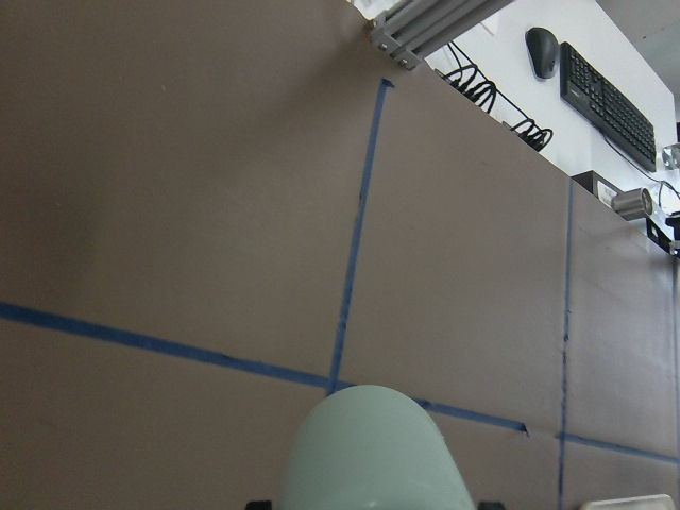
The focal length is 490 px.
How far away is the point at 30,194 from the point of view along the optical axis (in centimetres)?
32.3

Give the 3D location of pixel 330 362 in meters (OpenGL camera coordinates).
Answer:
(-0.009, -0.095, -0.447)

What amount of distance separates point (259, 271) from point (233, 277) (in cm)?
2.5

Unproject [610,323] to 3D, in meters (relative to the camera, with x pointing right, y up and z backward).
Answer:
(0.434, -0.106, -0.795)

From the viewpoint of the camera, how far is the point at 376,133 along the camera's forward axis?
0.53 metres

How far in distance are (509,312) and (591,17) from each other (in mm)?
979

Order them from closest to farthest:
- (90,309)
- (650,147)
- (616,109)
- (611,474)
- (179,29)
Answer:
1. (90,309)
2. (179,29)
3. (611,474)
4. (616,109)
5. (650,147)

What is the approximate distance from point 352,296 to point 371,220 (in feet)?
0.28

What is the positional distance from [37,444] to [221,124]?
0.27 metres

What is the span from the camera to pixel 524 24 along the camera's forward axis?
99.5 cm

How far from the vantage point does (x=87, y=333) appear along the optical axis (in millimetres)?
330

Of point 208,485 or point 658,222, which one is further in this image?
point 658,222

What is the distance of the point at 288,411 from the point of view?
16.22 inches

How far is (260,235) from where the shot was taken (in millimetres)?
424

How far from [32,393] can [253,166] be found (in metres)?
0.24

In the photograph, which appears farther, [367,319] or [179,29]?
[367,319]

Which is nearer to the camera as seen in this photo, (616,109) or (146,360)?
(146,360)

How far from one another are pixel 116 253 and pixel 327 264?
18.6 cm

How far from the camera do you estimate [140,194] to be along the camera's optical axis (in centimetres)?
36.7

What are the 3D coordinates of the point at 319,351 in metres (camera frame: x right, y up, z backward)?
(-0.019, -0.083, -0.441)

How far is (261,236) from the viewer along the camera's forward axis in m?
0.42

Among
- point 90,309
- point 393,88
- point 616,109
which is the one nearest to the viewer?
point 90,309

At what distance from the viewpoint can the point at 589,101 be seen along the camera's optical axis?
1.09 m
